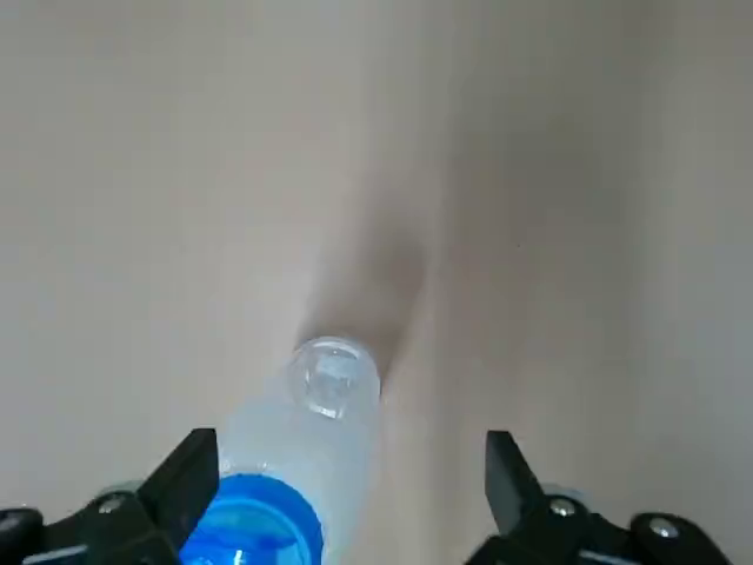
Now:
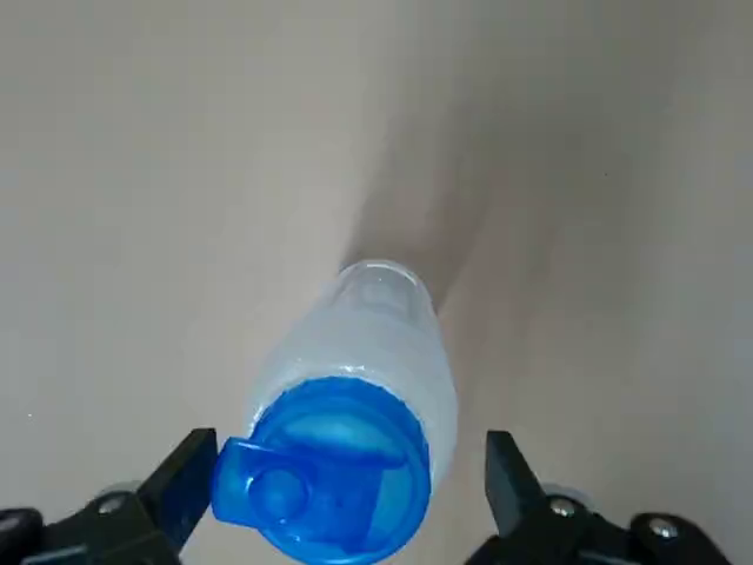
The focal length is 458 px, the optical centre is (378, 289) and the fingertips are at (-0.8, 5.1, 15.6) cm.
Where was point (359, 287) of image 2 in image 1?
[310, 363]
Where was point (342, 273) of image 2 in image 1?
[297, 351]
